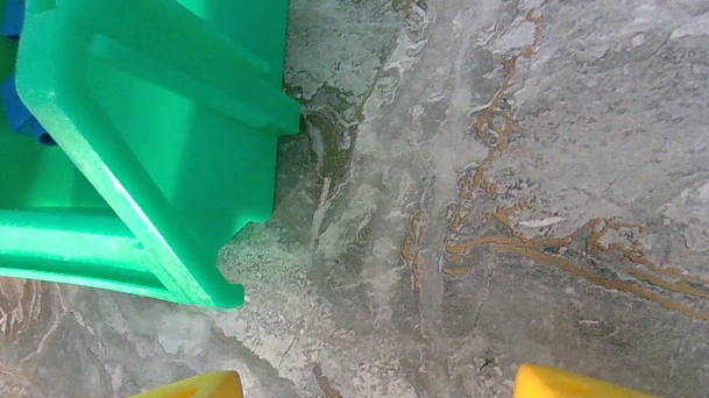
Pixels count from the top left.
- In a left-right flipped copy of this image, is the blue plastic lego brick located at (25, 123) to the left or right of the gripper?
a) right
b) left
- a)
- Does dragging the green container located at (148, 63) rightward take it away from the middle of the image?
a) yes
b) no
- b)
